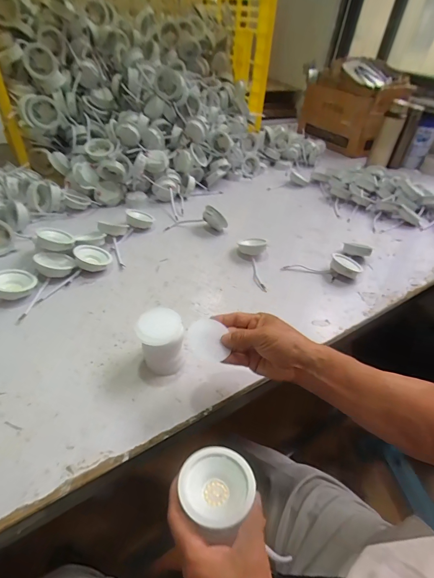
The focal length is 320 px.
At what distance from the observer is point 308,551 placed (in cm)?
40.8

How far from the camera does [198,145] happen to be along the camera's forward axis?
955 millimetres

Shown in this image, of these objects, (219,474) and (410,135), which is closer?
(219,474)

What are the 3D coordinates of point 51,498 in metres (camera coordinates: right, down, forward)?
(-0.177, 0.224, 0.340)

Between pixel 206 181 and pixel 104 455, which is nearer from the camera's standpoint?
pixel 104 455

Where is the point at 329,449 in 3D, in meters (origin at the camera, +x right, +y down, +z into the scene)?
(0.403, 0.575, 1.138)

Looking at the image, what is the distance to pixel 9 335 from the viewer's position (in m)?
0.498

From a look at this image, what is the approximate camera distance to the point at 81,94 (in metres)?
0.932

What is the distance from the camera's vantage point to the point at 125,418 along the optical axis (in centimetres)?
41.2

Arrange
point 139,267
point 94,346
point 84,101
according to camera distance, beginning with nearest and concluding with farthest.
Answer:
point 94,346 → point 139,267 → point 84,101

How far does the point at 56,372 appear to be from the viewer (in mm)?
454

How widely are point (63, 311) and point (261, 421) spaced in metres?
0.896

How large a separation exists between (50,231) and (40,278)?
0.365 feet

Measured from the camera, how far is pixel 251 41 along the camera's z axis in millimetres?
1104

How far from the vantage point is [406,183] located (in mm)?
1027

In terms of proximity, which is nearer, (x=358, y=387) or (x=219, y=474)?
(x=219, y=474)

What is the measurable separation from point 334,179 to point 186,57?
2.163 ft

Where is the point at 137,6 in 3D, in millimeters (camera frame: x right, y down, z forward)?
(-272, -963, 1085)

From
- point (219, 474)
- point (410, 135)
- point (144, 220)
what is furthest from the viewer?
point (410, 135)

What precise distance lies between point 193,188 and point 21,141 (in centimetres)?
46.3

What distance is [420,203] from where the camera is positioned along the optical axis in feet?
3.164

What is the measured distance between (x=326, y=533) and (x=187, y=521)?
24.4 cm

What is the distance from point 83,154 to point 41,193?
0.159 metres
